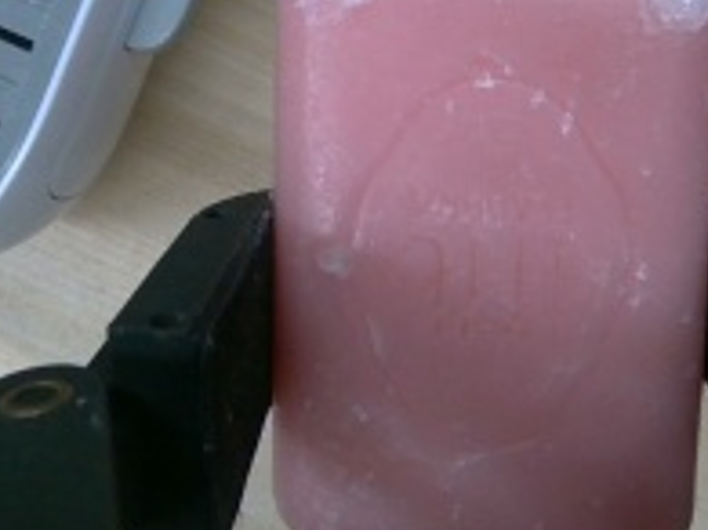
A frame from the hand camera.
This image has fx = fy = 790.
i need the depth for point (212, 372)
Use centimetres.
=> 7.3
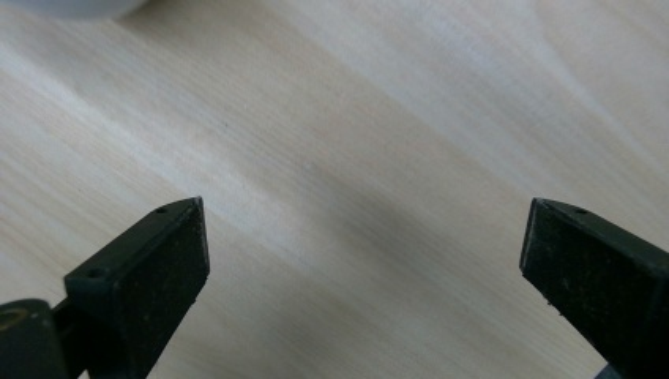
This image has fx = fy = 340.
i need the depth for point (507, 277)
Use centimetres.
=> 15.6
